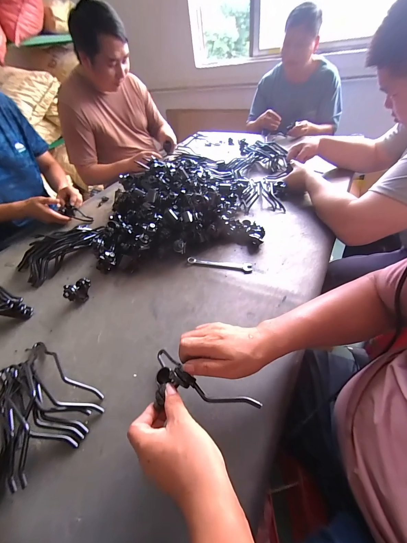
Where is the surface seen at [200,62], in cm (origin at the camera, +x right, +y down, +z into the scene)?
(-2.9, -186.9, 213.8)

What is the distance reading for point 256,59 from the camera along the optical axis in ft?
6.400

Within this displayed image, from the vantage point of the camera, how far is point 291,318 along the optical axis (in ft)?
1.215

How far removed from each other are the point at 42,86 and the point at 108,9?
974mm

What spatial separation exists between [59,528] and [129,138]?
1.367 m

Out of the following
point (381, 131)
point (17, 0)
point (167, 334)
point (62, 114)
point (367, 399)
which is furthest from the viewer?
point (381, 131)

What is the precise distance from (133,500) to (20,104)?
1.998 m

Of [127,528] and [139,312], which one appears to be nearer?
[127,528]

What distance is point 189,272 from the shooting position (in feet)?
1.998

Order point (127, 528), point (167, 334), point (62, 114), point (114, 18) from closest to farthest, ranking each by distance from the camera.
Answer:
point (127, 528) < point (167, 334) < point (114, 18) < point (62, 114)

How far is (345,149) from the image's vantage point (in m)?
0.878

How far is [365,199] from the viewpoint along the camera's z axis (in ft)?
1.895

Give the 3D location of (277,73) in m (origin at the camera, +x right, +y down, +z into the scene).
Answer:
(0.452, -1.207, 1.454)

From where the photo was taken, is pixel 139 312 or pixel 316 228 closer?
pixel 139 312

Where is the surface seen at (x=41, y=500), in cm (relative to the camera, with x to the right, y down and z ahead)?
(-21.1, 29.8, 31.0)

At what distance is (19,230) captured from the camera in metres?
0.914

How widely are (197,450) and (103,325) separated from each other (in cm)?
34.5

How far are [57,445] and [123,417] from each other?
0.096 m

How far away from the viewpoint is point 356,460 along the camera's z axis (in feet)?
0.992

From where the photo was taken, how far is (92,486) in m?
0.317

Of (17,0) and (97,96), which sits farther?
(17,0)

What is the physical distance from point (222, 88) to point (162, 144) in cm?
152.8

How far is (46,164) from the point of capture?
1.011 m
